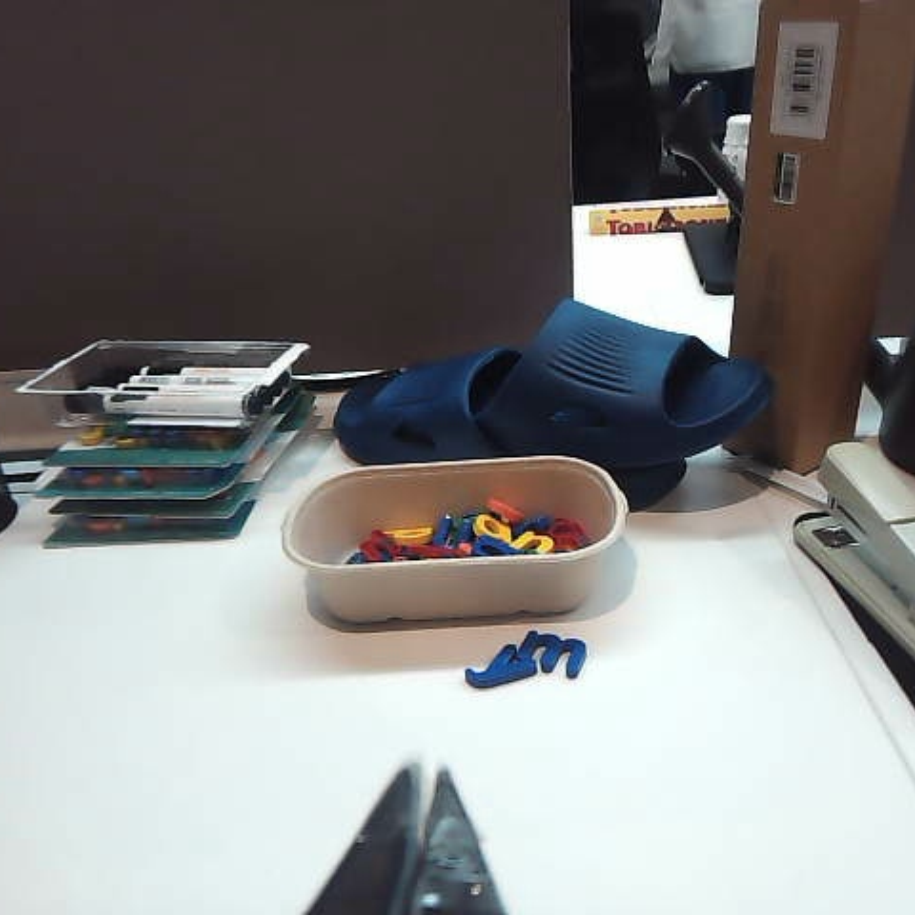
the stapler at <904, 572> lateral side: Right
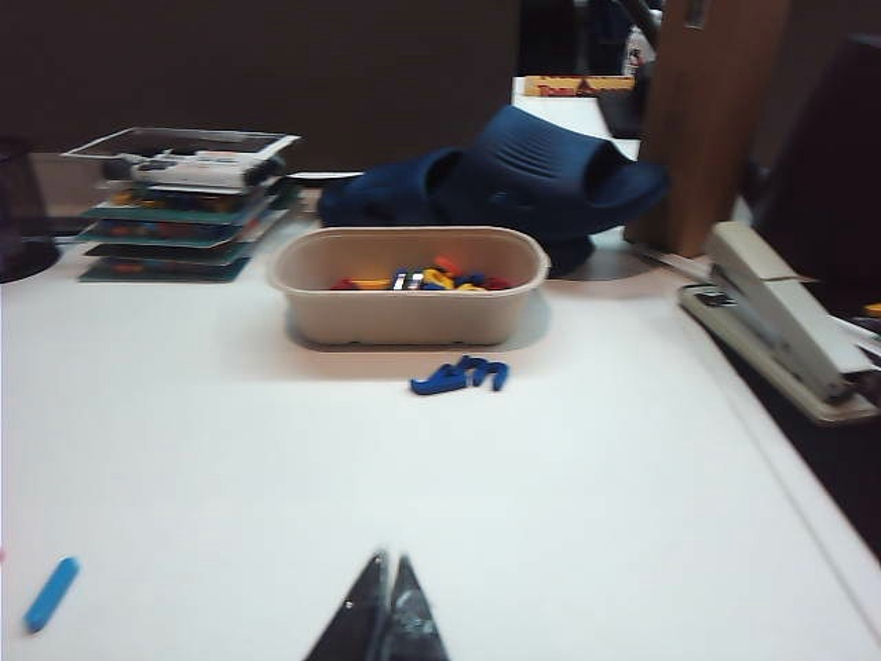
the straight light blue letter lateral side: Left
